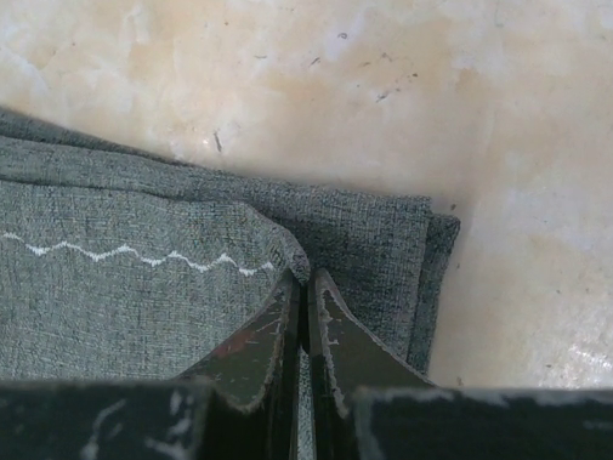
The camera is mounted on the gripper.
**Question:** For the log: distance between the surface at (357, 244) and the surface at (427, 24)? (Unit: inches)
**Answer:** roughly 2.9 inches

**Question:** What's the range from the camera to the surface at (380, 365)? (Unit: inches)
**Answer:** roughly 3.3 inches

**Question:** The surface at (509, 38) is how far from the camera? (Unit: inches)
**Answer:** roughly 6.1 inches

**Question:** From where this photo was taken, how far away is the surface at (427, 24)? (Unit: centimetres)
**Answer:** roughly 16.1 centimetres

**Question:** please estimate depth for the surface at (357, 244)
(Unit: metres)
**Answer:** roughly 0.159 metres

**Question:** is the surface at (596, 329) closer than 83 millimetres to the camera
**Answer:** no

